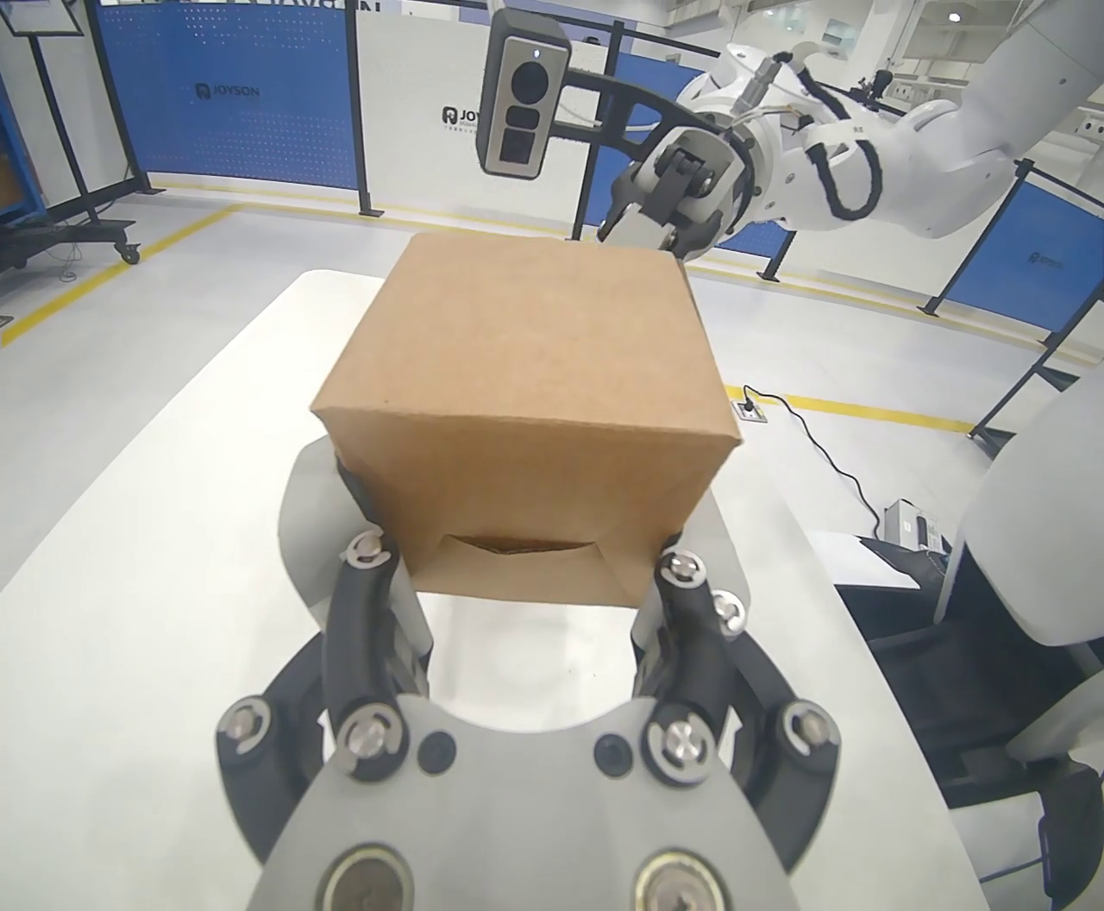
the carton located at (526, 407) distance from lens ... 7.7 cm
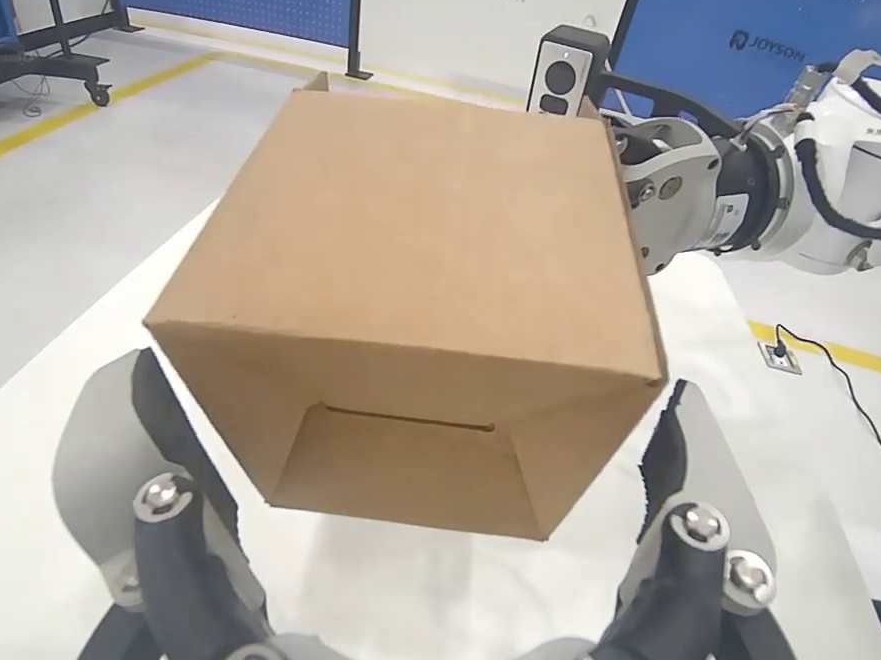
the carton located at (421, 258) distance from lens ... 8.5 cm
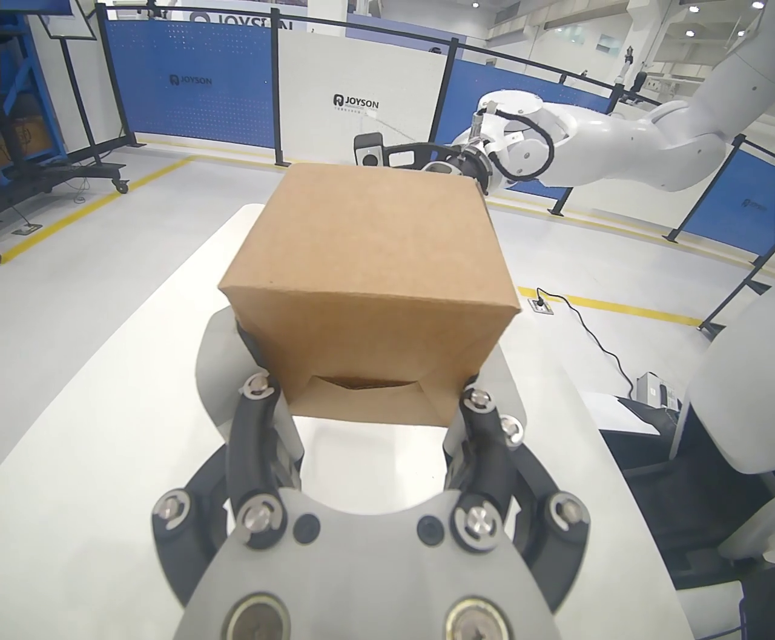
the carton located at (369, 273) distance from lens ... 8.0 cm
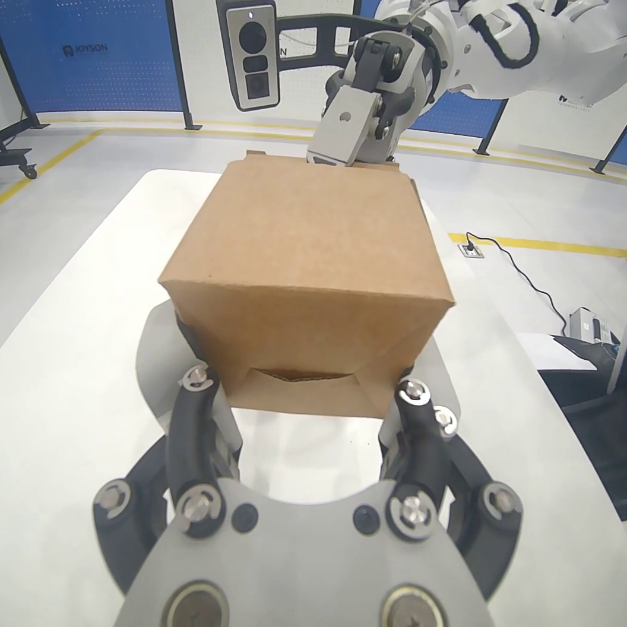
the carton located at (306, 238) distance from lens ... 8.9 cm
